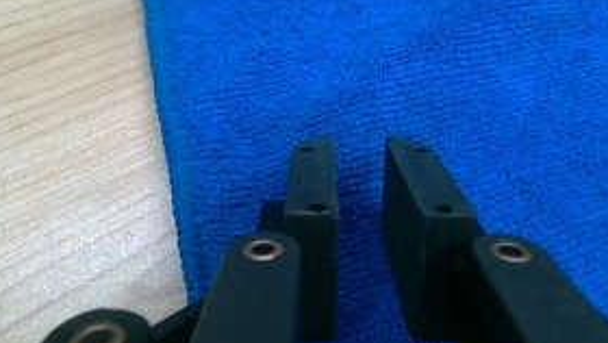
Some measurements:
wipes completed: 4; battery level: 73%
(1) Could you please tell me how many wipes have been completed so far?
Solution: So far, 4 wipes have been completed.
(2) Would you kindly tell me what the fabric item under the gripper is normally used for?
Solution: It is normally used for wiping and drying surfaces.
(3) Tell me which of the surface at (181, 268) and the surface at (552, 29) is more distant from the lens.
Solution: the surface at (552, 29)
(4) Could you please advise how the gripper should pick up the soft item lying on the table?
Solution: Pinch an edge gently and lift.
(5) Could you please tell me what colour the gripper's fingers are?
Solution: They are black.
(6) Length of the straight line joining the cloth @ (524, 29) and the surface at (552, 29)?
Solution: about 11 millimetres
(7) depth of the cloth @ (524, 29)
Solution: about 158 millimetres
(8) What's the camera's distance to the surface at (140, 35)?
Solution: about 142 millimetres
